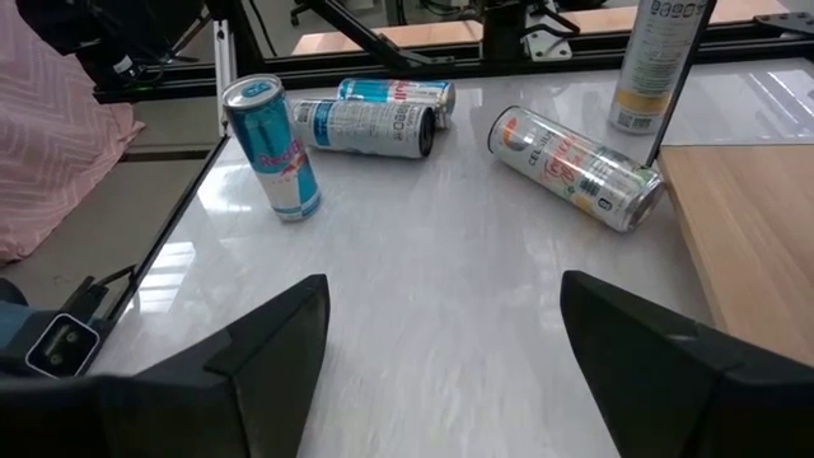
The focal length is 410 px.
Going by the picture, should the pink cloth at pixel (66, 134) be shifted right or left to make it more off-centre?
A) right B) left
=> B
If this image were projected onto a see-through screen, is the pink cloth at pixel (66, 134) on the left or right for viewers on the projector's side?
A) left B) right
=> A
